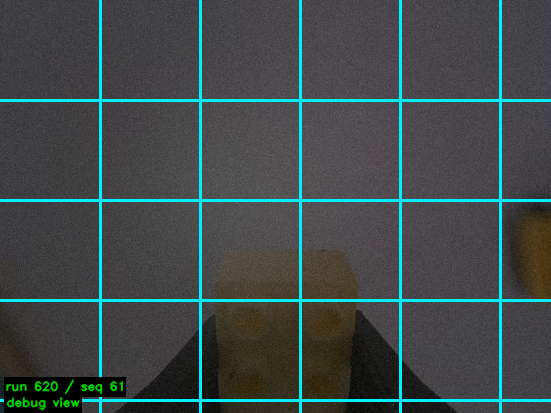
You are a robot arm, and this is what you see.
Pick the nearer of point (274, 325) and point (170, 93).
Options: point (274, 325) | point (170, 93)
point (274, 325)
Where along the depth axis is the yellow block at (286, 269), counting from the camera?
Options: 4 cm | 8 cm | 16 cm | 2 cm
8 cm
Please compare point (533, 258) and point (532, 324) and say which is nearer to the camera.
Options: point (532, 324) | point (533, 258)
point (533, 258)
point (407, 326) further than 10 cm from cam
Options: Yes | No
Yes
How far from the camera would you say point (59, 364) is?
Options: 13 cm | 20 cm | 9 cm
20 cm
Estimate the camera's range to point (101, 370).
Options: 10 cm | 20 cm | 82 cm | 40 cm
20 cm
